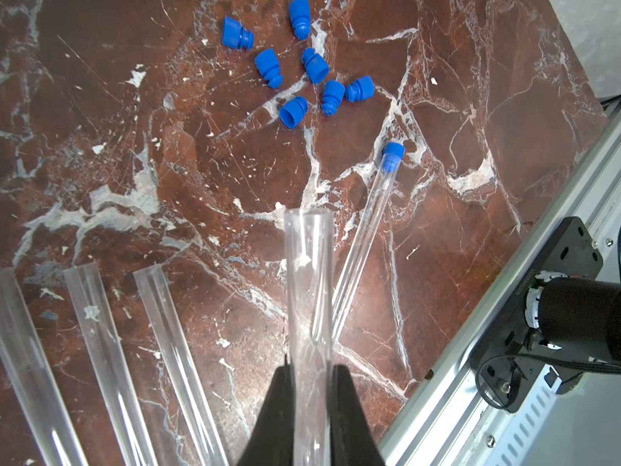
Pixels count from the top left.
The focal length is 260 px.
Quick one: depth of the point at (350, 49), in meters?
roughly 0.219 meters
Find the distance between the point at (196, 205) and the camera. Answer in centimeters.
roughly 18.2 centimeters
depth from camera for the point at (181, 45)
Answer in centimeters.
roughly 18.1 centimeters
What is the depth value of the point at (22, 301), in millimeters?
roughly 152 millimeters
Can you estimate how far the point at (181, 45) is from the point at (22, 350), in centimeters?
roughly 20.1 centimeters
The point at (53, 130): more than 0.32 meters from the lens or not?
nope
